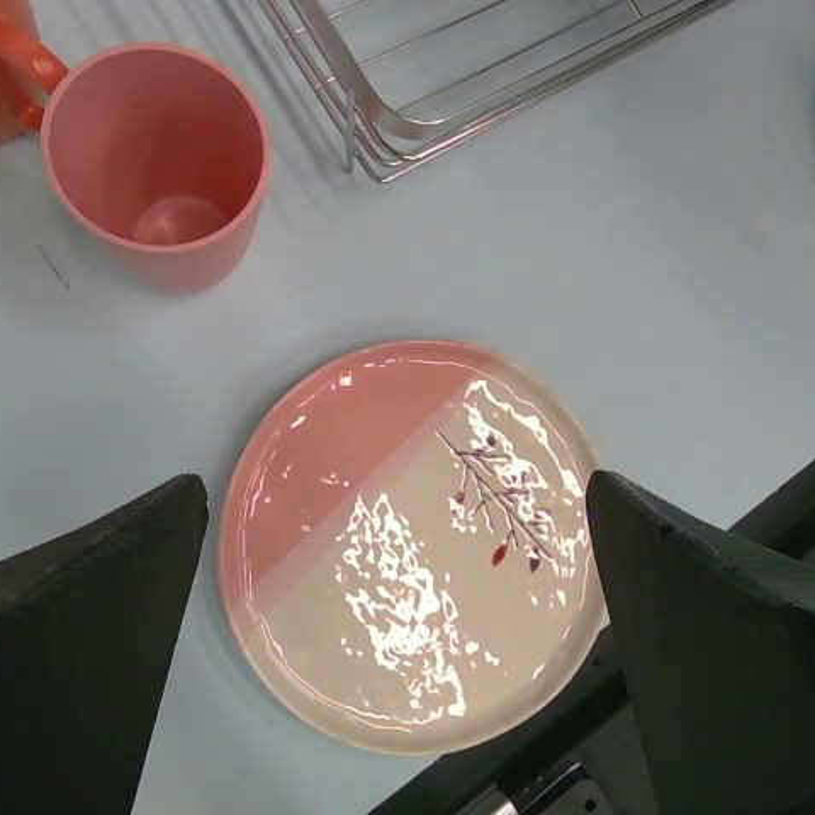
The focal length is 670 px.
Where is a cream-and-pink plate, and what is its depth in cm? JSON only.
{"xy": [413, 593], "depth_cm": 33.6}
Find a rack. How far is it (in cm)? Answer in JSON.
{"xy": [413, 77], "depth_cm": 36.8}
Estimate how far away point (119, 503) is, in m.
0.32
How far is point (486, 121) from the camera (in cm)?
37.4
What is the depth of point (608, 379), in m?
0.38
